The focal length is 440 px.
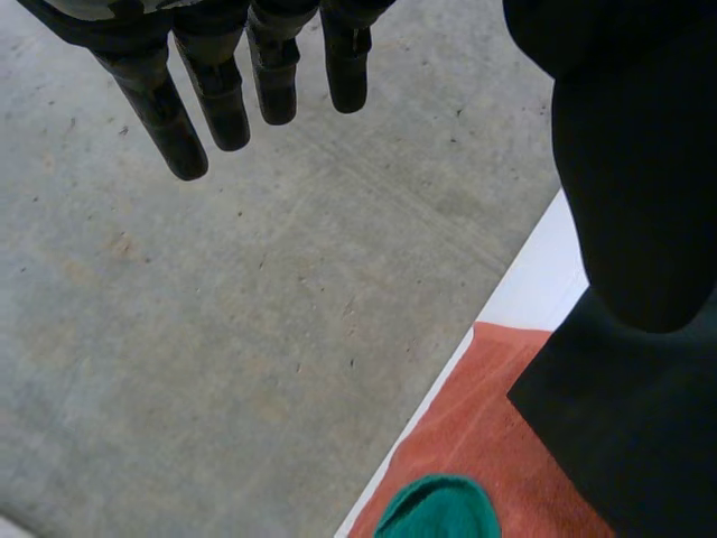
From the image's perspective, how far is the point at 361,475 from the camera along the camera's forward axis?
1.776 ft

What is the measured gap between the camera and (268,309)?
21.23 inches

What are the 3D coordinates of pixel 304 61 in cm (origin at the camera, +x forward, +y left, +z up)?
(55.7, 7.1, 27.0)

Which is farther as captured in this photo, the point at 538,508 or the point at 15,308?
the point at 15,308

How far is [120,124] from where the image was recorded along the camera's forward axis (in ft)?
1.746

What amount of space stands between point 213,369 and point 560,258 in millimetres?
411

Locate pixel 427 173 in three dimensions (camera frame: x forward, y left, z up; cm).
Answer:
(56.7, -8.7, 12.8)

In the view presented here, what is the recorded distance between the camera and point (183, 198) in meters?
0.535

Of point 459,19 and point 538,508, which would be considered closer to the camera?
point 538,508

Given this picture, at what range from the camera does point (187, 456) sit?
20.58 inches

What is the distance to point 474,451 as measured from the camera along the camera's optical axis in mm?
338

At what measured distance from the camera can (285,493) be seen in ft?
1.744

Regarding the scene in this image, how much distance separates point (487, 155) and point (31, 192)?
56.4cm

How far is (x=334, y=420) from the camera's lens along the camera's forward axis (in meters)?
0.541

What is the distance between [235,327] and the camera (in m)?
0.534

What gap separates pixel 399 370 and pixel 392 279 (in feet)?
0.375

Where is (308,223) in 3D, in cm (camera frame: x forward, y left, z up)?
(54.9, 6.3, 6.1)

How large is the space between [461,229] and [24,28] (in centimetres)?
58.7

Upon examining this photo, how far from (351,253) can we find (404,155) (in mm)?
145

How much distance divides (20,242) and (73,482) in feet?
0.947
